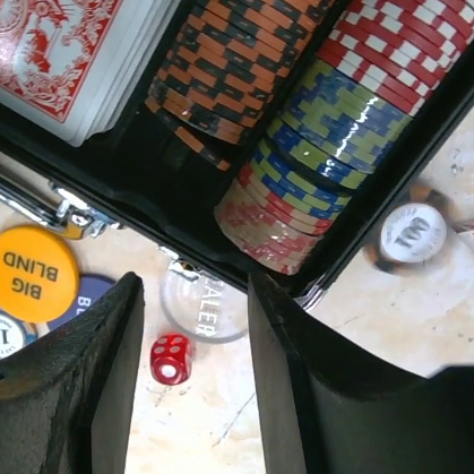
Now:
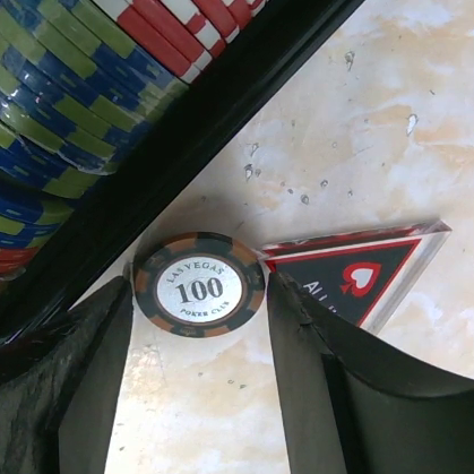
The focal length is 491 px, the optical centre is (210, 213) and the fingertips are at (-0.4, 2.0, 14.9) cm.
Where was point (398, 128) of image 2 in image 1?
out of view
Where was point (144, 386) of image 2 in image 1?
[390, 337]
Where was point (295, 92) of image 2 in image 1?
out of view
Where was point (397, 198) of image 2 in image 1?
out of view
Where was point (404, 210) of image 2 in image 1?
out of view
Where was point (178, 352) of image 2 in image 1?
[415, 309]
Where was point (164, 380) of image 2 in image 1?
[405, 333]
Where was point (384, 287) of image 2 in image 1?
out of view
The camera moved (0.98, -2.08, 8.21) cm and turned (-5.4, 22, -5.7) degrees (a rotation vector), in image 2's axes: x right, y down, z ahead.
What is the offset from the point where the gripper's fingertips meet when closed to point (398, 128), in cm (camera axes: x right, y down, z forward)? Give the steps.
Match in image 1: out of view, so can't triangulate
Depth by eye ~ 14.8 cm
Right of the camera = (x - centre x) * depth / focal length = (398 - 210) * 14.8 / 491 = 5.7 cm
Down from the camera = (y - centre y) * depth / focal length = (128 - 213) * 14.8 / 491 = -2.6 cm
From the fingertips = (right, down, depth) - fingertips = (5.7, -2.6, 14.8) - (-0.4, 2.0, 14.9) = (6.1, -4.6, -0.1) cm
Between the fingers? no
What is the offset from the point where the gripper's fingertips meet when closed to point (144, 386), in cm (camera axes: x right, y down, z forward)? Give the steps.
Match in image 1: (390, 337)
Lens distortion: small
With the camera's turn undone = (390, 337) rotated by (5.4, -22, 5.7) degrees = (183, 290)
Parallax in y = 290 - 386 = -96 px
Pixels from centre = 290 - 213 = 77 px
Depth = (focal length * move down - pixels from centre * move ahead) / parallax = (491 * (-2.08) - 77 * 8.21) / (-96) = (-1021.28 - 632.17) / (-96) = -1653.45 / (-96) = 17.2 cm
Right of the camera = (x - centre x) * depth / focal length = (144 - 210) * 17.2 / 491 = -2.3 cm
Down from the camera = (y - centre y) * depth / focal length = (386 - 213) * 17.2 / 491 = 6.1 cm
From the fingertips = (right, down, depth) - fingertips = (-2.3, 6.1, 17.2) - (-0.4, 2.0, 14.9) = (-1.9, 4.1, 2.3) cm
Between the fingers? no
